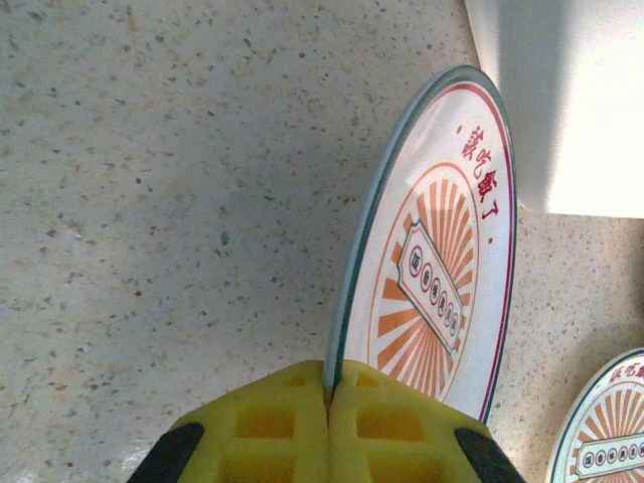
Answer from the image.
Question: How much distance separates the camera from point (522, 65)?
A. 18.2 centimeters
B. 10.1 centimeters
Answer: A

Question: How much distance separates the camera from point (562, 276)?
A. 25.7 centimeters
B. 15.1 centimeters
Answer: A

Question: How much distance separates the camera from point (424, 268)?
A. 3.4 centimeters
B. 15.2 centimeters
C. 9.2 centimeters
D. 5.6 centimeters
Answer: B

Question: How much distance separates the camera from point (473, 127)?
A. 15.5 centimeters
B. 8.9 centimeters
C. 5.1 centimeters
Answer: A

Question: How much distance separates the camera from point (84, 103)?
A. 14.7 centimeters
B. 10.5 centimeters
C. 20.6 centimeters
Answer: A

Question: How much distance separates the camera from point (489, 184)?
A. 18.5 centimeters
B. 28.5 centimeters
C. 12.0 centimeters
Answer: A

